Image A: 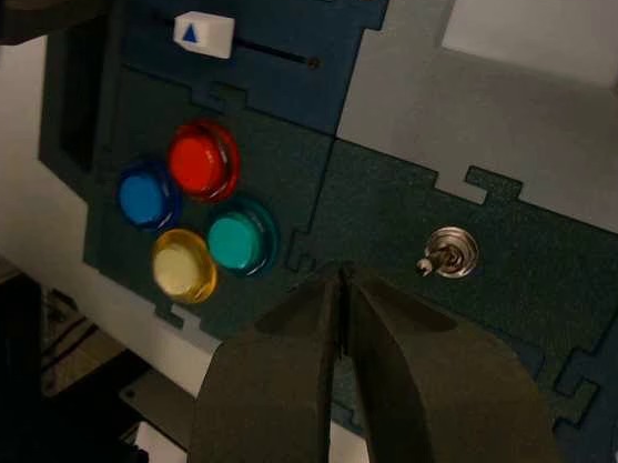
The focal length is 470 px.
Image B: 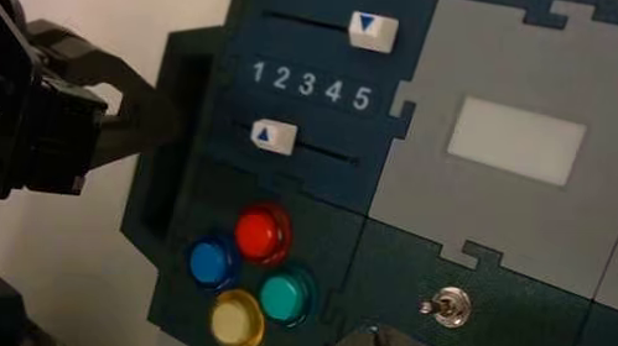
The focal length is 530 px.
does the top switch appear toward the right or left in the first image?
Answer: left
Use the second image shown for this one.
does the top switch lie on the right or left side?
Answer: right
